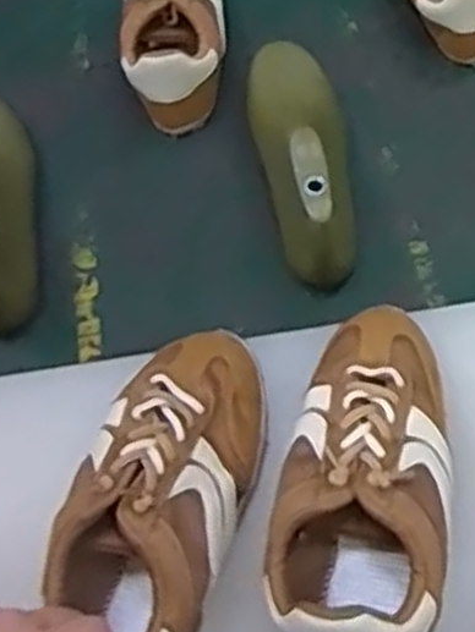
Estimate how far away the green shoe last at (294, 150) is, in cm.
73.3
